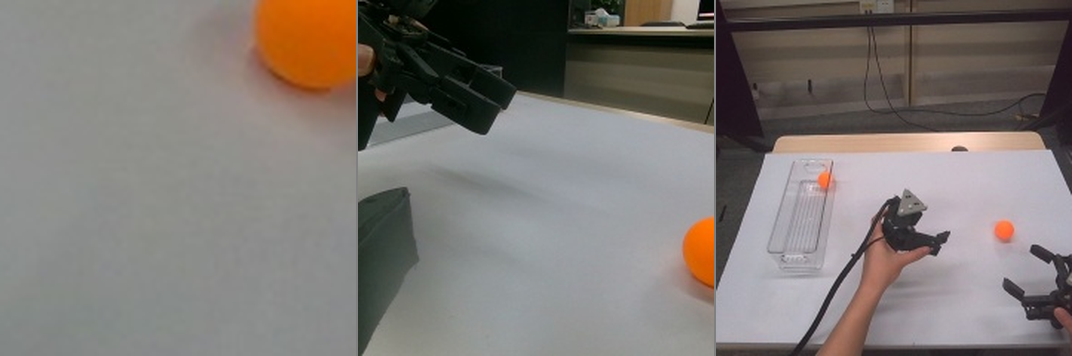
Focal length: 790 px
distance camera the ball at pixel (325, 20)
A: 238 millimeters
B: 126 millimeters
A: 238 millimeters
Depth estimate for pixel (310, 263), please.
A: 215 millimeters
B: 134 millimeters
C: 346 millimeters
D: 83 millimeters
A: 215 millimeters
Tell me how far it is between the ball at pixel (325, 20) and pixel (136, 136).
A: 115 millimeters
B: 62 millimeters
B: 62 millimeters
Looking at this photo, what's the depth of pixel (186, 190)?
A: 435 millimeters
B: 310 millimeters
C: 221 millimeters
C: 221 millimeters
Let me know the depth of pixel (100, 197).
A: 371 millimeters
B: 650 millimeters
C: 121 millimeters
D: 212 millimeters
D: 212 millimeters
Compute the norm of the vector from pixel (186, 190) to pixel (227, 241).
18 millimeters
